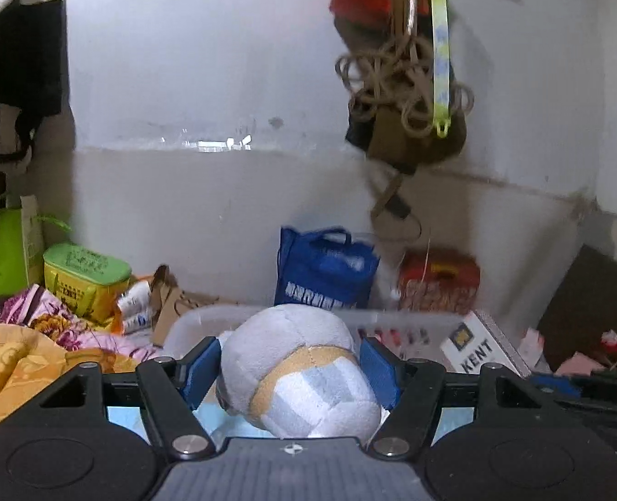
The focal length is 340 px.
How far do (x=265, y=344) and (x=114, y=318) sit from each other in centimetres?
91.0

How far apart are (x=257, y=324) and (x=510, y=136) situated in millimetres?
1062

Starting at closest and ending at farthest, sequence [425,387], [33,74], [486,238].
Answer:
1. [425,387]
2. [33,74]
3. [486,238]

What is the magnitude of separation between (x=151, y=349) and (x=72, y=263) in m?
0.346

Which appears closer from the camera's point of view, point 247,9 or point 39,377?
point 39,377

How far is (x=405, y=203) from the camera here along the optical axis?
35.86 inches

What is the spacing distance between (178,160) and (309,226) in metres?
0.406

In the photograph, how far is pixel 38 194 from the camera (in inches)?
32.86

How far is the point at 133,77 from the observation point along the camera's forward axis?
2.529 feet

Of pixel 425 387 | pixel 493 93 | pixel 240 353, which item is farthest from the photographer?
pixel 493 93

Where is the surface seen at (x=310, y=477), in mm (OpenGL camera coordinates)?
(1, -39, -49)

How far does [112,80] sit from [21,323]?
704 mm

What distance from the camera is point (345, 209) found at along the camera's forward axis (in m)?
0.931

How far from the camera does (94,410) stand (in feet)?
0.202

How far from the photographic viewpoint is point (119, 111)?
0.798 metres

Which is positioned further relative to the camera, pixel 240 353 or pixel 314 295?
pixel 314 295

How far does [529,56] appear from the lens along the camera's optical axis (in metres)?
0.792

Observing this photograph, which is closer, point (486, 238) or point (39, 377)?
point (39, 377)

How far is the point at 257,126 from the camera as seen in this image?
84.8cm

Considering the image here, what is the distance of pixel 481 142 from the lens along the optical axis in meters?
0.885

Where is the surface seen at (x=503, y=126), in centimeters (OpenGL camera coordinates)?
(60.0, 38.4, -87.0)

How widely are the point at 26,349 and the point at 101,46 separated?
2.785 feet

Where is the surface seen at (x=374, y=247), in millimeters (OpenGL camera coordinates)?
(189, 8, -966)
